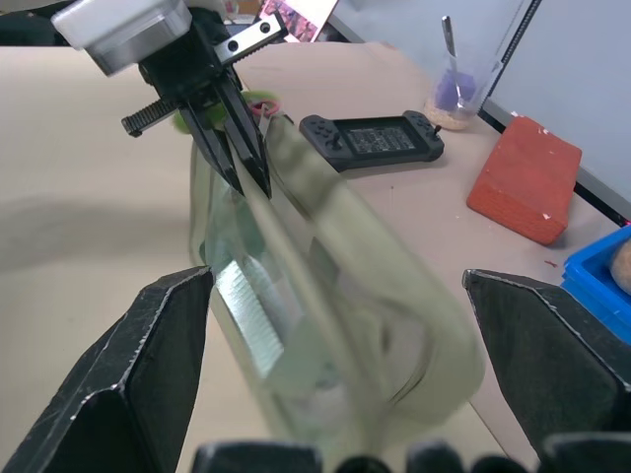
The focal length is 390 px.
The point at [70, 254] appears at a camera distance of 0.353 m.
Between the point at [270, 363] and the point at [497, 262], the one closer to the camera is the point at [270, 363].
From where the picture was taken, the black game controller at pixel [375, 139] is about 0.539 m away.
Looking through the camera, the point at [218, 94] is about 0.227 m away.
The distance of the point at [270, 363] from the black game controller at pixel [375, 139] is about 0.373 m.
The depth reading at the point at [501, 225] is 0.508 m.
